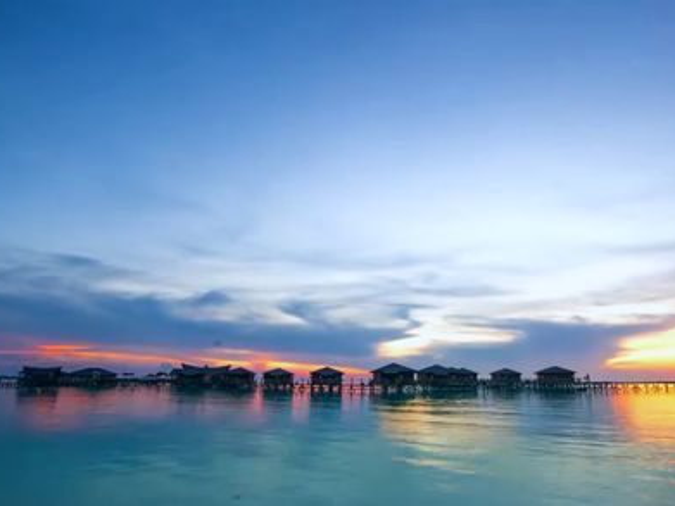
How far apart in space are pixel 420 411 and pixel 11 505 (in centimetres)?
3761

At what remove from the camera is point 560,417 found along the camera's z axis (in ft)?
146

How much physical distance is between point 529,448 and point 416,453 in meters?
5.62

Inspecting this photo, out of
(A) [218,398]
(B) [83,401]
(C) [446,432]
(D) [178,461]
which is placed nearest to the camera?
(D) [178,461]

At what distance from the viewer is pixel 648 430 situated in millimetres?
33696

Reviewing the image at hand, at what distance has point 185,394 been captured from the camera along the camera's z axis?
79068 millimetres

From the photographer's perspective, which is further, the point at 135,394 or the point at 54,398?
the point at 135,394

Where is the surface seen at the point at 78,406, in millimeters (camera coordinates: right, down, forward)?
(-22395, 13402, 51251)

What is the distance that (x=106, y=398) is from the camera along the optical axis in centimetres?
6708

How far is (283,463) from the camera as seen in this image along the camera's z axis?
74.1 feet

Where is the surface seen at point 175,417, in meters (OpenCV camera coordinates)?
(-11.88, 12.15, 42.91)

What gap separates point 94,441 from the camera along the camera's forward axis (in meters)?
29.0

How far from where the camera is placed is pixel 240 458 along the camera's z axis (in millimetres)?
23805

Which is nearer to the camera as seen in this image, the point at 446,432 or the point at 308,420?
the point at 446,432

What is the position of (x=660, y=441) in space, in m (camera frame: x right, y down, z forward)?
(17.03, 9.92, 28.32)

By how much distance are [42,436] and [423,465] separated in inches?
820

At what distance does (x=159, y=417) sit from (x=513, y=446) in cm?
2722

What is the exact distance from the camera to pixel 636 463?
2149 centimetres

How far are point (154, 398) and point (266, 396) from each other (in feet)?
50.6

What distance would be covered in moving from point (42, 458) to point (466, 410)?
36856 millimetres

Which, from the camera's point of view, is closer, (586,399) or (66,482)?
(66,482)

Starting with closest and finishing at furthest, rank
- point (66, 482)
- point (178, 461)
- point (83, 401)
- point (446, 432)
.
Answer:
point (66, 482)
point (178, 461)
point (446, 432)
point (83, 401)

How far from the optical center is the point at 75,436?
30.8 meters
